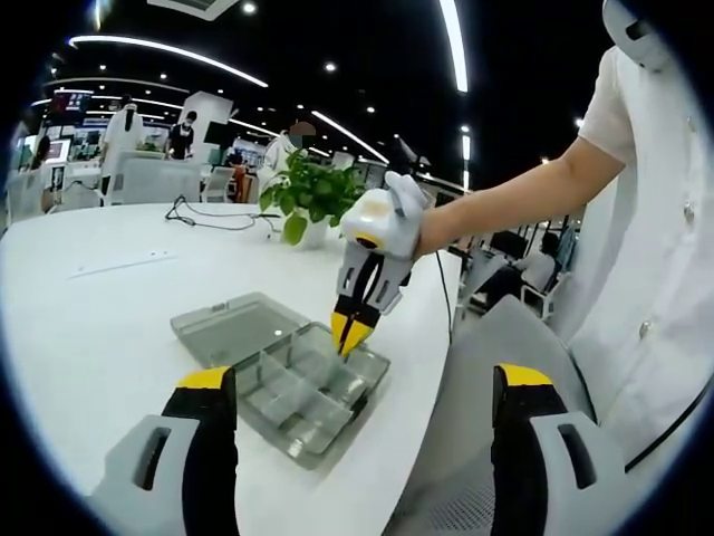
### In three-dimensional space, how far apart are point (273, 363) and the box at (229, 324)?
Roughly 10.8 centimeters.

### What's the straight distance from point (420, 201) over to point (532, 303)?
270.2 centimeters

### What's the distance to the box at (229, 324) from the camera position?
Estimated at 26.5 centimeters.

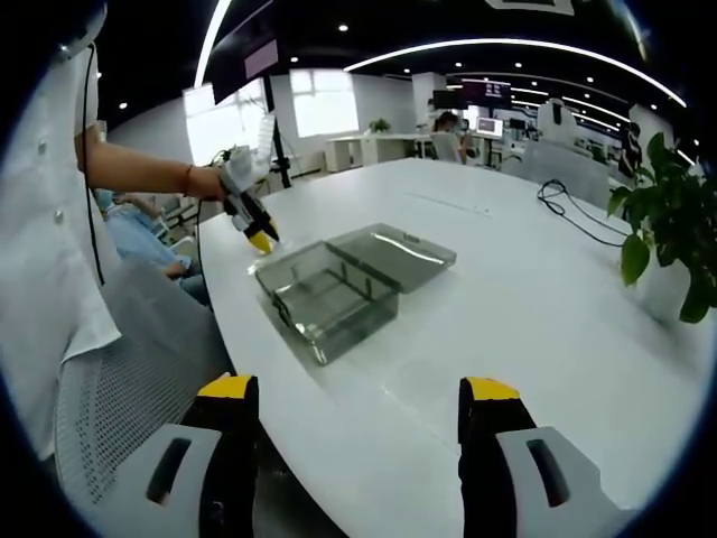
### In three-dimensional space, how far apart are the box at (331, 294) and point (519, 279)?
Roughly 28.1 centimeters.

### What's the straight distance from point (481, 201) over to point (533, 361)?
51.7 centimeters

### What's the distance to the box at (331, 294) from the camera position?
Estimated at 32.0 centimeters.

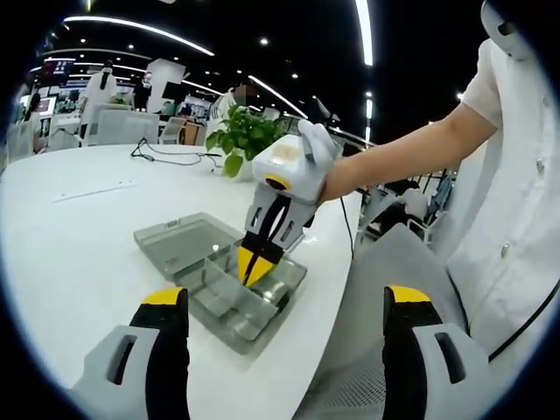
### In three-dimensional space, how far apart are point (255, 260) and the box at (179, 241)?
Roughly 13.5 centimeters.

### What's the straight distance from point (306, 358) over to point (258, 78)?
561.0 centimeters

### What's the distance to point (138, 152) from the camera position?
Estimated at 64.5 centimeters.

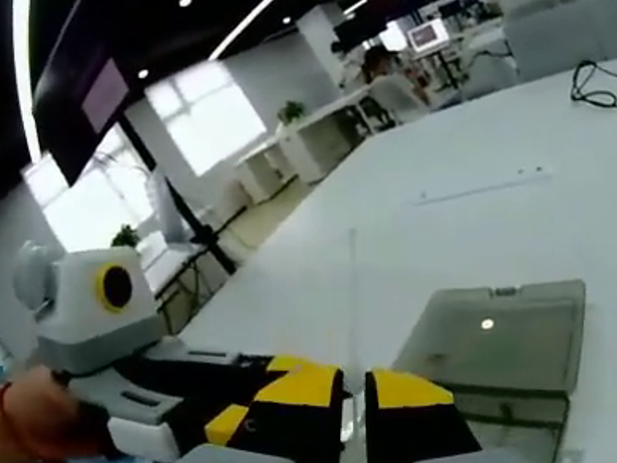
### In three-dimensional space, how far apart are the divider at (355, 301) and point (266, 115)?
Roughly 583.9 centimeters.

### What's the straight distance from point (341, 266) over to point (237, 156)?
524.4 centimeters

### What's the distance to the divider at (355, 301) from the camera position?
Estimated at 47.5 centimeters.

